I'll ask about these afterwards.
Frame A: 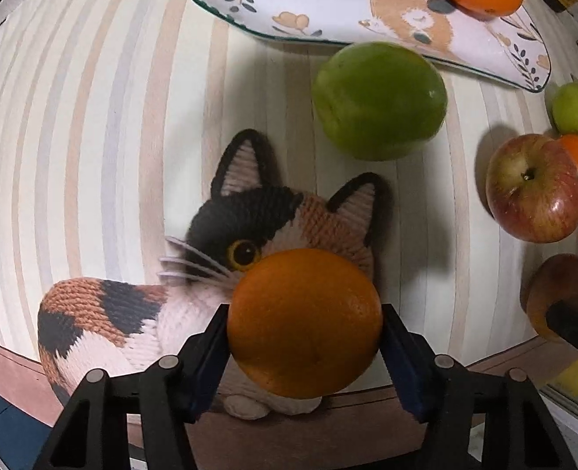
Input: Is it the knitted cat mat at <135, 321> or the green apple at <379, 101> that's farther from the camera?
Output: the knitted cat mat
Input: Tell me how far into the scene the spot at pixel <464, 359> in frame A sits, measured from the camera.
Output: around 138 mm
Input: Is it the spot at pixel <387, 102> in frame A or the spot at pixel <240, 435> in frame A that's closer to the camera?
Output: the spot at pixel <387, 102> in frame A
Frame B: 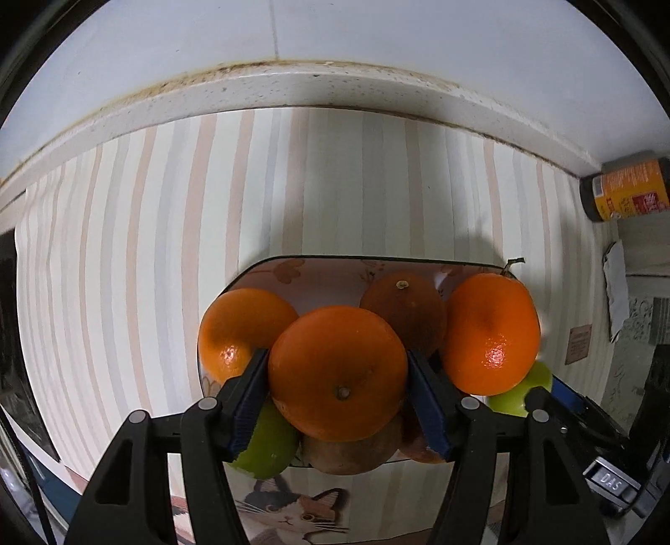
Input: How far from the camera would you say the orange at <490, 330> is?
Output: around 123 mm
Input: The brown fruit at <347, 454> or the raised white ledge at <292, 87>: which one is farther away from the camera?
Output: the raised white ledge
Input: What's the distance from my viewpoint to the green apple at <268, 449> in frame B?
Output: around 119 mm
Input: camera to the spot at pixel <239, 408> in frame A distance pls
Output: around 135 mm
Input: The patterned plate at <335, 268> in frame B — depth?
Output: around 160 mm
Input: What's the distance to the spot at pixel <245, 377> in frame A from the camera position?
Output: around 134 mm
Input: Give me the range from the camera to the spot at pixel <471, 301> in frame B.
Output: around 135 mm
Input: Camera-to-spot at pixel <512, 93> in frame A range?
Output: around 130 mm
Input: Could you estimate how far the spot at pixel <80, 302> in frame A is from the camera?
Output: around 130 mm
